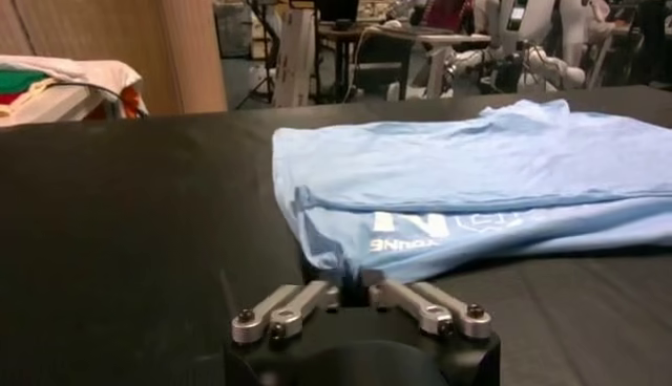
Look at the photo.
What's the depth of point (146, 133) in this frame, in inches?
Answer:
18.0 inches
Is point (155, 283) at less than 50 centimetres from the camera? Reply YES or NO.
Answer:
YES
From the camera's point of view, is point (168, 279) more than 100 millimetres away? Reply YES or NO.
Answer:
YES
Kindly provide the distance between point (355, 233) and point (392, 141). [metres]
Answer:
0.192 metres
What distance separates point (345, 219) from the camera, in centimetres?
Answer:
28.4 centimetres
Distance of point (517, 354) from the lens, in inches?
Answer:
7.4 inches
